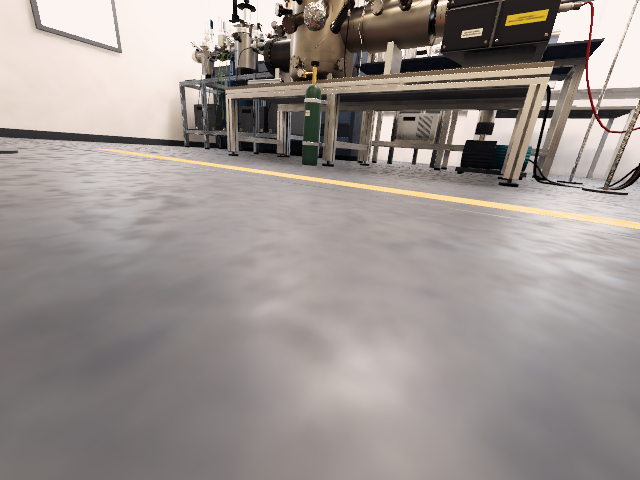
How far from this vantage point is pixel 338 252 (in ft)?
0.898

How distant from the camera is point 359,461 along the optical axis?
0.090m

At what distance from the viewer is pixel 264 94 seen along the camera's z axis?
1845mm

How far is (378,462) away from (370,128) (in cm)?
226.0

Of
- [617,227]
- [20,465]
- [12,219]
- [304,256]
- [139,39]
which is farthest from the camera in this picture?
[139,39]

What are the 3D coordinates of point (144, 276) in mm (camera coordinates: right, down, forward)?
(-132, 27, 198)

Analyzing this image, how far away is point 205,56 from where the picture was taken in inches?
125.38

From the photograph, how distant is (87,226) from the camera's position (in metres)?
0.294

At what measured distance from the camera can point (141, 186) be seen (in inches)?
21.72

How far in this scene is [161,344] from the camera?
0.134m

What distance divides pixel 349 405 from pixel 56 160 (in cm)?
125.8

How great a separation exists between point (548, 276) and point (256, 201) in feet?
1.397

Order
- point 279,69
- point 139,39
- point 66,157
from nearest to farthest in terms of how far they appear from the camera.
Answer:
point 66,157, point 279,69, point 139,39

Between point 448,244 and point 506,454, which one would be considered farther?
point 448,244

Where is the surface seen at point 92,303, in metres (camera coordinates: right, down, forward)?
(-0.140, 0.039, 0.162)

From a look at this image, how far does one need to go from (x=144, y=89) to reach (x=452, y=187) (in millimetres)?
3843

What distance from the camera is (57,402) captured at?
102 mm

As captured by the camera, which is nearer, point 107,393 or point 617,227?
point 107,393

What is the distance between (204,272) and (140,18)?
4312 mm

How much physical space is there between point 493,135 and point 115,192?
5.042 meters

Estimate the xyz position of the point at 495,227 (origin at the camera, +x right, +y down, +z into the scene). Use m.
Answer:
(0.286, -0.020, 0.430)

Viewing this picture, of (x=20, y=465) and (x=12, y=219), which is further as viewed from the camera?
(x=12, y=219)

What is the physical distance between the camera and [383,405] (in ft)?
0.363
